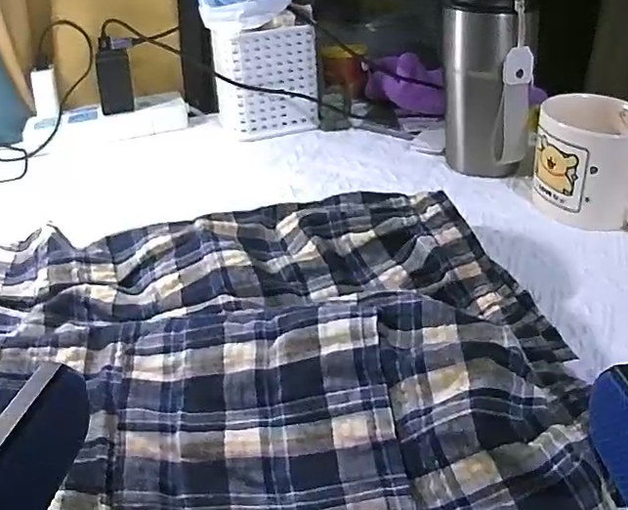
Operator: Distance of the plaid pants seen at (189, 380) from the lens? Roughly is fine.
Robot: 28 centimetres
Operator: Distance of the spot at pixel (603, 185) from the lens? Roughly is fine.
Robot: 41 centimetres
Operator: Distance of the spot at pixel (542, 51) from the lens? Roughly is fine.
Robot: 79 centimetres
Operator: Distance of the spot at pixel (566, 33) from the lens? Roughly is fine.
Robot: 78 centimetres
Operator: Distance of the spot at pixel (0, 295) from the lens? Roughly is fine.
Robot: 39 centimetres
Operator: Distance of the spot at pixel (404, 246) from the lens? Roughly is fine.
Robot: 39 centimetres
